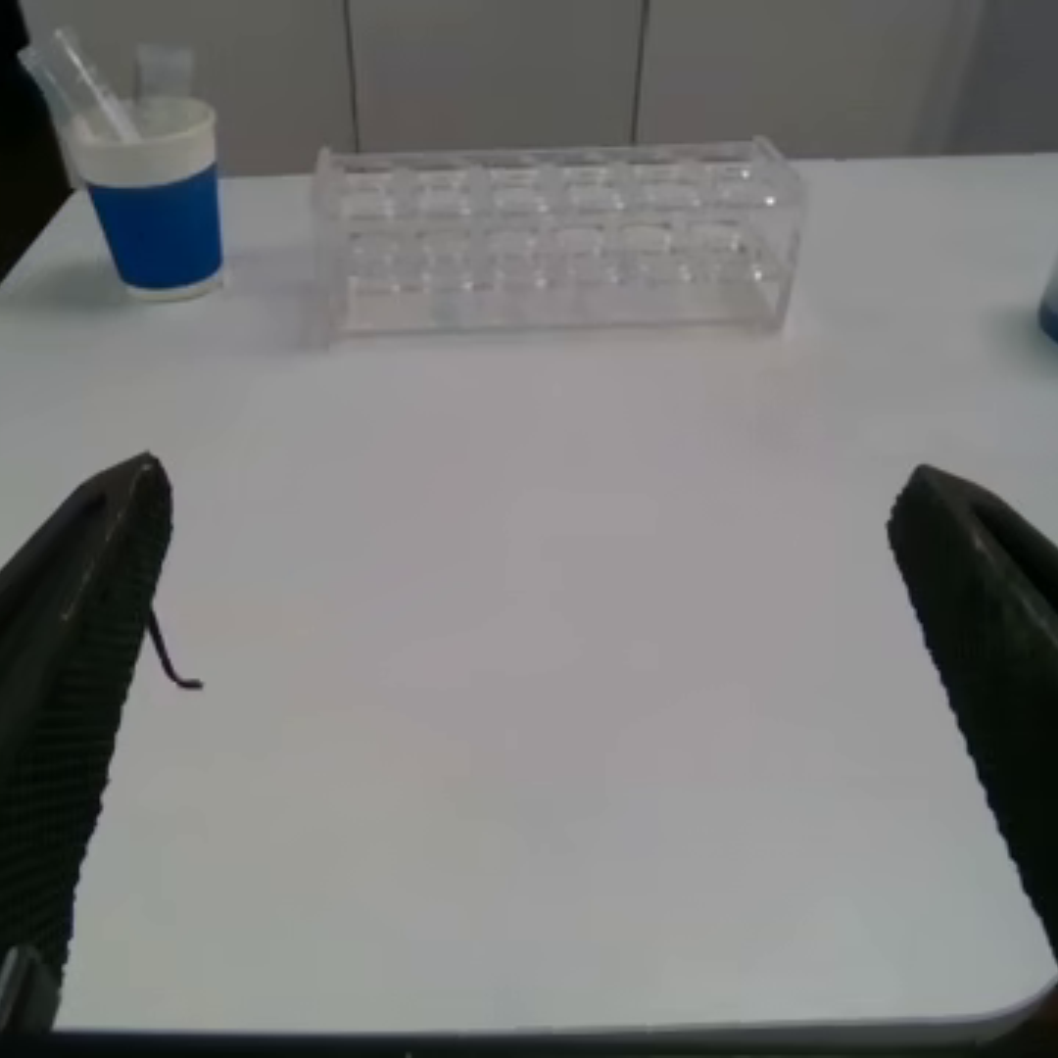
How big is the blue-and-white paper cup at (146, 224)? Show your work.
Actual size ≈ 10.3 cm
Endpoints: (139, 108), (152, 298)
Size in the image = sqrt((152 - 139)^2 + (298 - 108)^2) = 190 px
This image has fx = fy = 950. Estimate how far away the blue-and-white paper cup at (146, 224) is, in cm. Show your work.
Distance = focal length * actual size / size in the image = 950 * 10.3 / 190 = 51.5 cm
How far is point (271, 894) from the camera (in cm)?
26.1
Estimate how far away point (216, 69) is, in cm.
126.1
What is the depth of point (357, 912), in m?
0.26
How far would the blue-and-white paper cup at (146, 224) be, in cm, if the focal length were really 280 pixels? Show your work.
Distance = focal length * actual size / size in the image = 280 * 10.3 / 190 = 15.2 cm
